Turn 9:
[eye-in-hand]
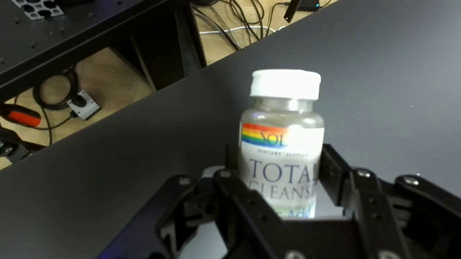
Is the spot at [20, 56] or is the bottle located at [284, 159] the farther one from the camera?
the spot at [20, 56]
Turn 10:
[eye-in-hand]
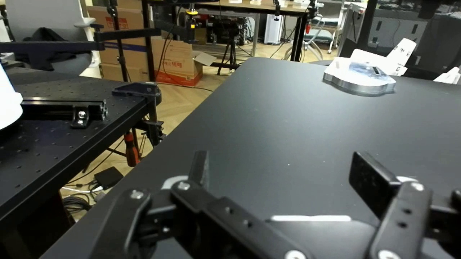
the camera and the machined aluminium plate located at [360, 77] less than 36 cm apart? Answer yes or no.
No.
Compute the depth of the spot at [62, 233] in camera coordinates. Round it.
Roughly 47 cm.
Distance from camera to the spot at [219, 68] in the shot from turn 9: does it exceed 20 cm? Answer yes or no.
Yes.
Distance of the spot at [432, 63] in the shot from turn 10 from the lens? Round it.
Maybe 226 cm.
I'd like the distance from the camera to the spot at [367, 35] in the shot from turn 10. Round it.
139 cm or so.
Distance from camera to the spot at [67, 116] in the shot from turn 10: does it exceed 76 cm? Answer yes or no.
No.
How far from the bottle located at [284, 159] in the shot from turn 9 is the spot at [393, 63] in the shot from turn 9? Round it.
They're about 24 cm apart.
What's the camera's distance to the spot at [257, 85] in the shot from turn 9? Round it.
It's roughly 15 cm from the lens.
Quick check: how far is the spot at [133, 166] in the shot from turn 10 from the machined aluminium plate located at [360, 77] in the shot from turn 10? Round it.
Straight line: 66 cm.
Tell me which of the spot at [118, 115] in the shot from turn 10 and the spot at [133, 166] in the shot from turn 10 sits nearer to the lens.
The spot at [118, 115] in the shot from turn 10, I think.
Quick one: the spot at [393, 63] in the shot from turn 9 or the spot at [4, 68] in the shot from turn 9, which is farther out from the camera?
That would be the spot at [393, 63] in the shot from turn 9.
